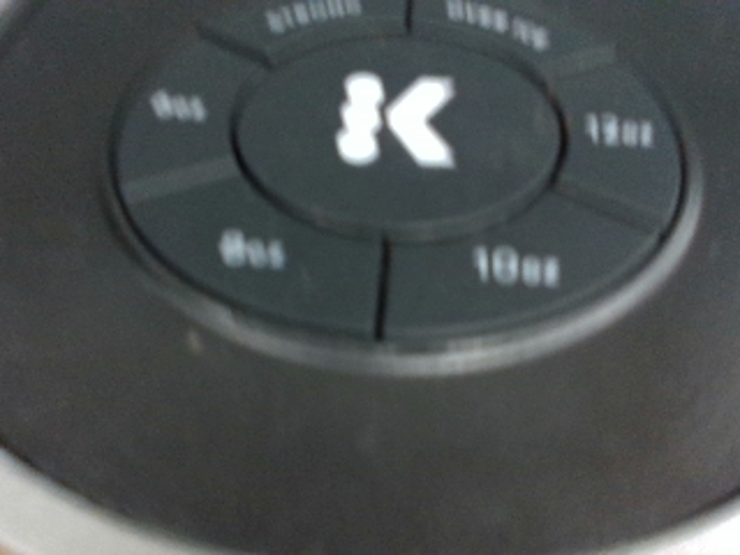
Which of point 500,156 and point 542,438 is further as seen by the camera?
point 500,156

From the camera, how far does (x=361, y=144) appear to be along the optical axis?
87 mm

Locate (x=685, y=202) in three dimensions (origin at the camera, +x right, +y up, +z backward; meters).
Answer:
(0.035, 0.009, -0.083)

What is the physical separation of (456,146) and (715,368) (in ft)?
0.127

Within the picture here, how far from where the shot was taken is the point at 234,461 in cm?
6.0

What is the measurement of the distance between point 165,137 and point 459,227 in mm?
38

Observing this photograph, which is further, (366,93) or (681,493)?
(366,93)

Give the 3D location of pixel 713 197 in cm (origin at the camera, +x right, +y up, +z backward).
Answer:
(3.9, 0.9, -8.4)

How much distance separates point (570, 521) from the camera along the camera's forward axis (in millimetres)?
58

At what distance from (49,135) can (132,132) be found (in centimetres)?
1.1

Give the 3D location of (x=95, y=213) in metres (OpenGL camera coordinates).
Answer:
(-0.032, 0.007, -0.080)

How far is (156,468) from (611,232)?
5.3 centimetres

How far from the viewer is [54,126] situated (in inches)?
3.54

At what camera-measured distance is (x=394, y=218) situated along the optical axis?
79 mm

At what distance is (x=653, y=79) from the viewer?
0.097 metres

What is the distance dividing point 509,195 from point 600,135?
0.64 inches

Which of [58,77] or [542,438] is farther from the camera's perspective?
[58,77]

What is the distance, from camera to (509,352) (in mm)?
69

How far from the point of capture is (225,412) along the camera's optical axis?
0.209 feet

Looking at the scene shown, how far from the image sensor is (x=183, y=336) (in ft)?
0.228

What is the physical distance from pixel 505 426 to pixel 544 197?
0.030m
